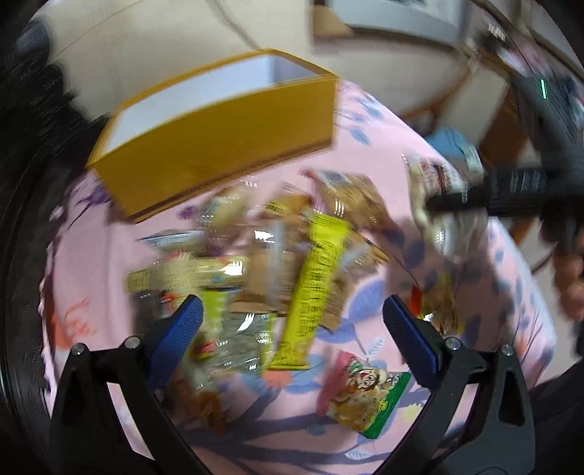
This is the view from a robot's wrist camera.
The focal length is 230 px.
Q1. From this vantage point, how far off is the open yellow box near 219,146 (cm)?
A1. 24.4 cm

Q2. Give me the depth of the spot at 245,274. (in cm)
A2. 18.9 cm

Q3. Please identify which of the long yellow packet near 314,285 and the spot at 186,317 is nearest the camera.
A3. the spot at 186,317

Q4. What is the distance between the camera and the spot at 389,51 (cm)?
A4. 48.7 cm

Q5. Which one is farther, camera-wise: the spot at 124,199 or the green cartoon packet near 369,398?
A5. the spot at 124,199

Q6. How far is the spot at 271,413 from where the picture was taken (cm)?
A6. 15.4 cm

